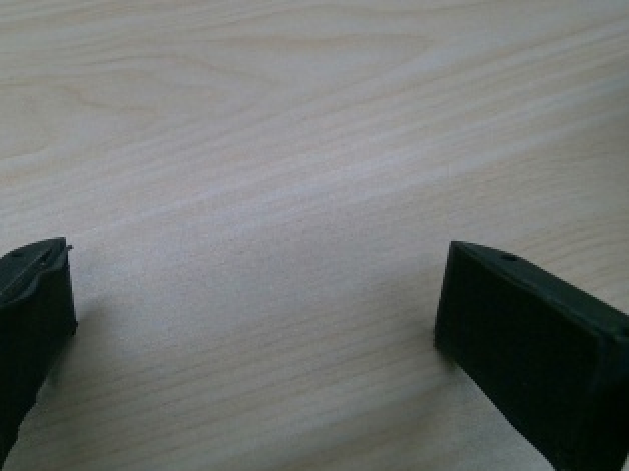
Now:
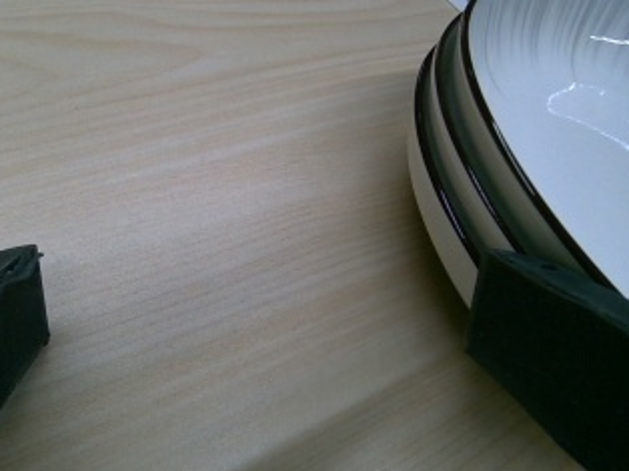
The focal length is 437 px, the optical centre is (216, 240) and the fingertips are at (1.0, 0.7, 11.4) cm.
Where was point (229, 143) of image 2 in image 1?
[478, 149]
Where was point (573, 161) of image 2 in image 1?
out of view
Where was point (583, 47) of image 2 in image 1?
out of view
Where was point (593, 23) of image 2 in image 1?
out of view
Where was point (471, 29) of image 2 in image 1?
out of view
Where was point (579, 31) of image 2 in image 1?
out of view
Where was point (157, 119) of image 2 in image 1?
[391, 125]
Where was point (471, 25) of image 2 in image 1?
out of view
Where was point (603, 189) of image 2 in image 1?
out of view
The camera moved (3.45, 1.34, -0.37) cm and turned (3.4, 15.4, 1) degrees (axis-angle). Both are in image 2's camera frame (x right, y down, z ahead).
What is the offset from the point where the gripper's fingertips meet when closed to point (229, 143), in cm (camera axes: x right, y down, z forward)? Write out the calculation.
Same point in image 1: (478, 149)
Lens distortion: small
Corrected for the turn = (478, 149) rotated by (-3.4, -15.4, -1) degrees = (335, 181)
Parallax in x = 335 - 229 = 106 px
Pixels from centre = 335 - 216 = 119 px
Depth = (focal length * move right - pixels from centre * move ahead) / parallax = (437 * 3.45 - 119 * (-0.37)) / 106 = (1507.65 - (-44.03)) / 106 = 1551.68 / 106 = 14.6 cm
Right of the camera = (x - centre x) * depth / focal length = (229 - 216) * 14.6 / 437 = 0.4 cm
Down from the camera = (y - centre y) * depth / focal length = (143 - 240) * 14.6 / 437 = -3.2 cm
Offset = (right, down, depth) - fingertips = (0.4, -3.2, 14.6) - (1.0, 0.7, 11.4) = (-0.6, -3.9, 3.2) cm
Would the fingertips close on that exact spot? no
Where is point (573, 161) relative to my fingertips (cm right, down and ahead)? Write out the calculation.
Same point in image 1: out of view, so can't triangulate
Depth: about 16.1 cm
Right of the camera: about 13.3 cm
Down from the camera: about -3.0 cm
Offset = (right, down, depth) - fingertips = (13.3, -3.0, 16.1) - (1.0, 0.7, 11.4) = (12.3, -3.7, 4.7) cm
Would the fingertips close on that exact spot? no
